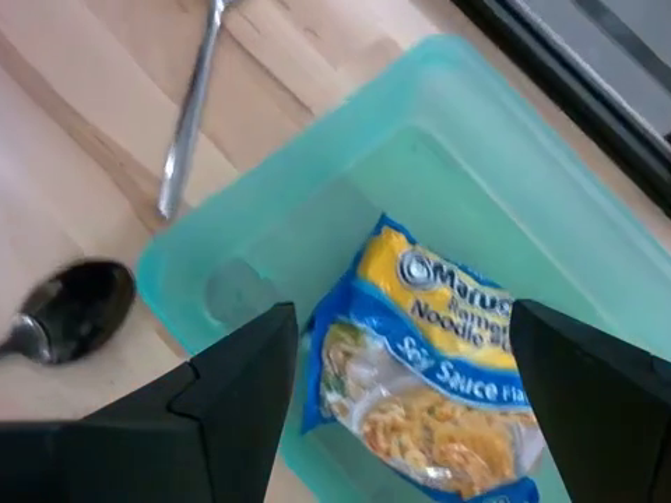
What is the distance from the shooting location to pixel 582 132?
28.3 cm

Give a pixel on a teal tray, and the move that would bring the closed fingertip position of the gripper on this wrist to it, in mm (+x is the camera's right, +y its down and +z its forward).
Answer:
(585, 210), offset (136, -44, 163)

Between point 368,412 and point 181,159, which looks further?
point 181,159

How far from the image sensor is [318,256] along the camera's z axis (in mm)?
252

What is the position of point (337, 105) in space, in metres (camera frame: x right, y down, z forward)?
(0.002, -0.088, 0.275)

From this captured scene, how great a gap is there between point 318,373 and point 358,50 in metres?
0.199

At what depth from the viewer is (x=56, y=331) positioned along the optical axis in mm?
218

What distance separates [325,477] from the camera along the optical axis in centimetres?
22.8

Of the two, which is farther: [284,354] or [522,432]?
[522,432]

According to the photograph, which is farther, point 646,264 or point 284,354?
point 646,264

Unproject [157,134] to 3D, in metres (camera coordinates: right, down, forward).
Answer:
(-0.099, -0.065, 0.263)

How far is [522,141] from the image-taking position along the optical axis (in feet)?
0.914

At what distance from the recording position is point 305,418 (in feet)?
0.654

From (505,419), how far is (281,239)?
144mm

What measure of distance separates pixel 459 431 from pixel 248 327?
0.143m

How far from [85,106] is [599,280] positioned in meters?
0.312

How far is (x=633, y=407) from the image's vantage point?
6.7cm

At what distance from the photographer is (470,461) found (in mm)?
193
